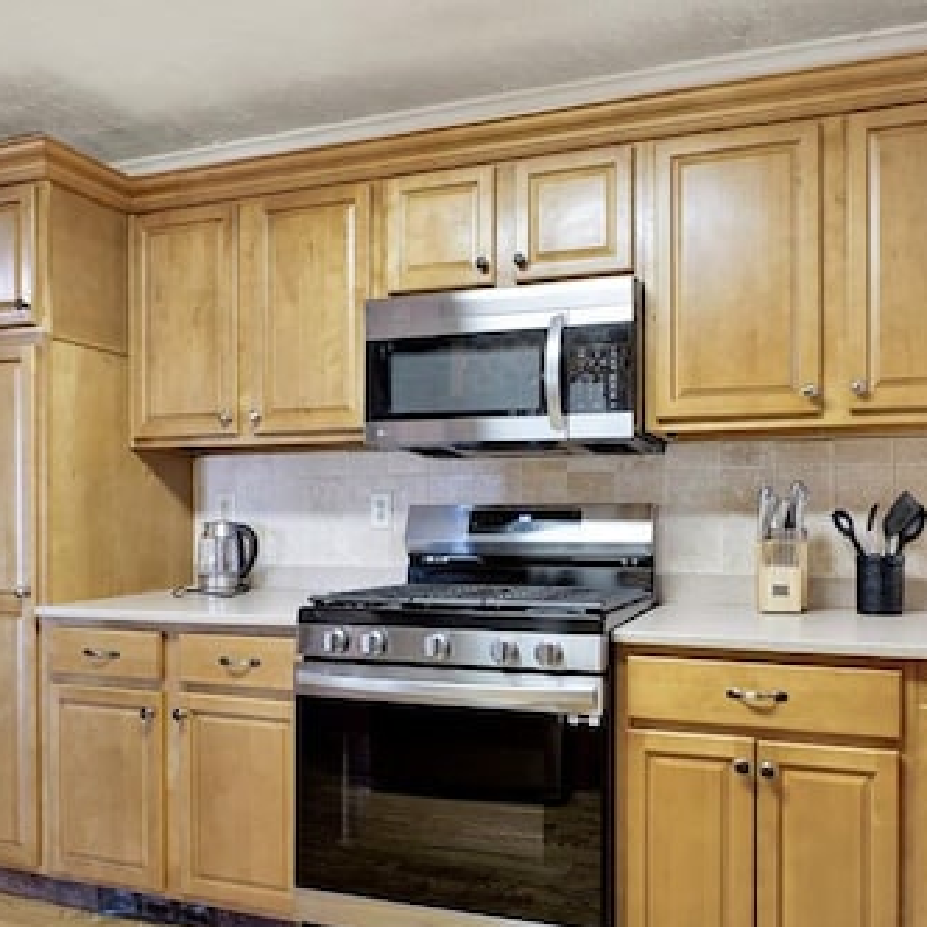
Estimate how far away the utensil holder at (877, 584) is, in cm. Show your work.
Opposite edges: (879, 553), (879, 615)
Actual size ≈ 16.1 cm
Size in pixels = 615 - 553 = 62 px
Focal length ≈ 900 px
Distance from the camera = focal length * actual size / size in pixels = 900 * 16.1 / 62 = 233.7 cm
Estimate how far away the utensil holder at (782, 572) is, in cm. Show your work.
Opposite edges: (782, 534), (782, 614)
Actual size ≈ 20.9 cm
Size in pixels = 614 - 534 = 80 px
Distance from the camera = focal length * actual size / size in pixels = 900 * 20.9 / 80 = 235.1 cm
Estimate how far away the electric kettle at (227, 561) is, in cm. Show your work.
Opposite edges: (227, 518), (227, 596)
Actual size ≈ 24.7 cm
Size in pixels = 596 - 518 = 78 px
Distance from the camera = focal length * actual size / size in pixels = 900 * 24.7 / 78 = 285.0 cm
